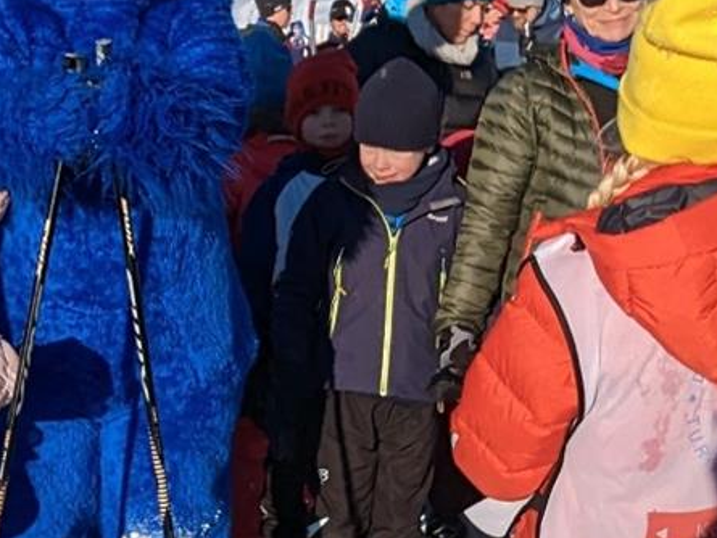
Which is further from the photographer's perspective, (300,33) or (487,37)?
(300,33)

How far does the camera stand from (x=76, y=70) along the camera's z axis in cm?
257

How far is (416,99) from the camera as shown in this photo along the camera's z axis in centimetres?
343

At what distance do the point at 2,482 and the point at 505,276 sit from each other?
1.73 meters

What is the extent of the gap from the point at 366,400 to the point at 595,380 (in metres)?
1.74

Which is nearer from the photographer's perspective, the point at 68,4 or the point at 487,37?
the point at 68,4

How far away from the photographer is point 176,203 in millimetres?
2724

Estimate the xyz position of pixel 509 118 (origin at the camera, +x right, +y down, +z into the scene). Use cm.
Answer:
(43, -44, 348)

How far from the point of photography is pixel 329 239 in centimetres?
360

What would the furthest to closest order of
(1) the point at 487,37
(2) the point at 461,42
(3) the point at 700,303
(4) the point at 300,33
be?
(4) the point at 300,33 → (1) the point at 487,37 → (2) the point at 461,42 → (3) the point at 700,303

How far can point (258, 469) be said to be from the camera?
436 cm

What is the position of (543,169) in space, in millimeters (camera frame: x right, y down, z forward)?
(516, -284, 3448)

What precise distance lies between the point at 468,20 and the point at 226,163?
284cm

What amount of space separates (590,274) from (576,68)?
5.21 ft

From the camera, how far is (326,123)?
4.08m

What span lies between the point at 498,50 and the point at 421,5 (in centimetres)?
283

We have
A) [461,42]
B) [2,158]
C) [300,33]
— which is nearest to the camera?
[2,158]

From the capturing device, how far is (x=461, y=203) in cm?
366

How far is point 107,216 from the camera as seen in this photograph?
2724 millimetres

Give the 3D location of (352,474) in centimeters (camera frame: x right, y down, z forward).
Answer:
(-3, 64, 370)

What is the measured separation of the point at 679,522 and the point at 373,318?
165 centimetres

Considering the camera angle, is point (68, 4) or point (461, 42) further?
point (461, 42)

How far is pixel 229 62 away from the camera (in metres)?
2.77
